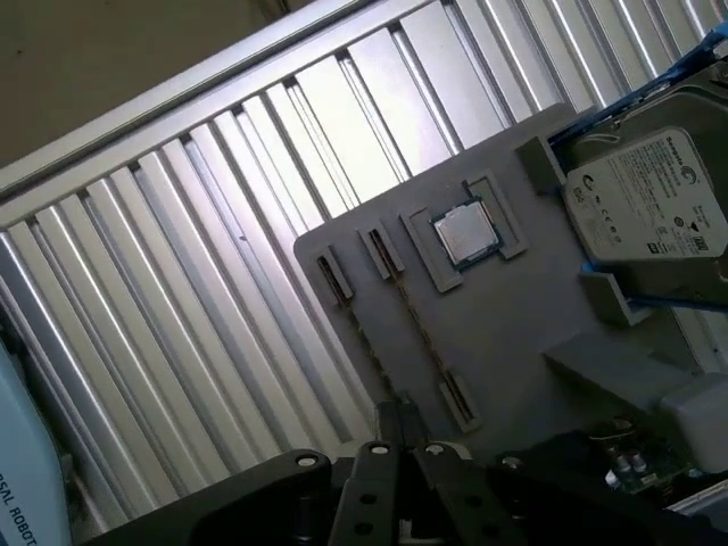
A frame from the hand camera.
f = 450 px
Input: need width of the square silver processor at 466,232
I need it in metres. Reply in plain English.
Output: Probably around 0.033 m.
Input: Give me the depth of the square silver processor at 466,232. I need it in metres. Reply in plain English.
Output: It's 0.285 m away.
